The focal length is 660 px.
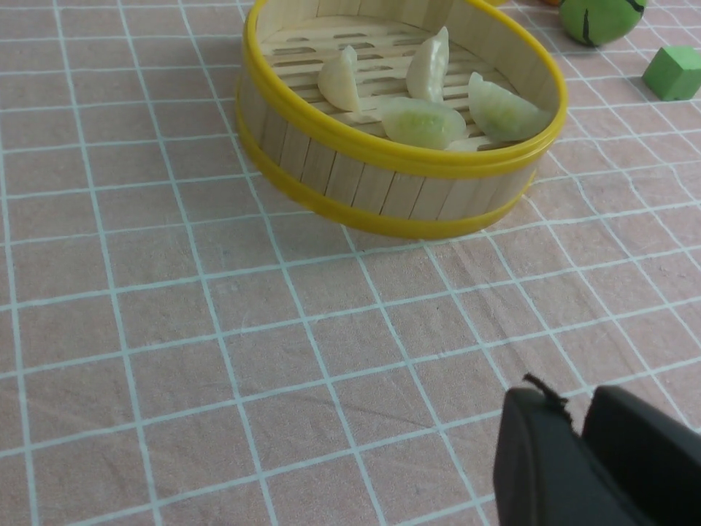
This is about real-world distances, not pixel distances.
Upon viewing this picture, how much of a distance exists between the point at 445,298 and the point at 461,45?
22.9 cm

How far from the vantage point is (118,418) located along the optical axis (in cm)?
30.5

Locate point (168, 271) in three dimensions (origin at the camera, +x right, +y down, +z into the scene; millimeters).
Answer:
(-104, 5, 371)

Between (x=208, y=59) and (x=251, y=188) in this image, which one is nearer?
(x=251, y=188)

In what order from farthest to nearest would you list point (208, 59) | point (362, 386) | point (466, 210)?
point (208, 59) > point (466, 210) > point (362, 386)

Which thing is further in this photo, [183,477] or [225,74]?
[225,74]

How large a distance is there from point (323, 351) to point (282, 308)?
3.6cm

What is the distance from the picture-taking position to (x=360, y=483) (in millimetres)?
315

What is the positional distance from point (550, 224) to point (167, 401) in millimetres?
308

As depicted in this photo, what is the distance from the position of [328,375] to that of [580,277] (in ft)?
0.68

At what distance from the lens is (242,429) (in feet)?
1.04

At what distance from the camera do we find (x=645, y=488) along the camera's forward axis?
0.315 ft

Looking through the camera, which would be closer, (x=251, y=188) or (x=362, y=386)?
(x=362, y=386)

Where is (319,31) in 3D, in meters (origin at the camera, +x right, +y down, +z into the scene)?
(-0.025, -0.184, 0.525)

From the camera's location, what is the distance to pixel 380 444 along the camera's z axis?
33.3 cm

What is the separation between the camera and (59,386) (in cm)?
30.8

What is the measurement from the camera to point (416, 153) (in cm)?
38.3

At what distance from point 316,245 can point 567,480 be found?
1.086 feet

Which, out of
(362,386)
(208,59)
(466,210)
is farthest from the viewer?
(208,59)

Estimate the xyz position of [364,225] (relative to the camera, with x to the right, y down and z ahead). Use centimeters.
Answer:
(0.9, -2.4, 42.6)

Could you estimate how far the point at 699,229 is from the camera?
1.767 feet

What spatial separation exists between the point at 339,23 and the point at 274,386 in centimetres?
32.3

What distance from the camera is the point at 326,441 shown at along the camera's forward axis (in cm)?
32.6
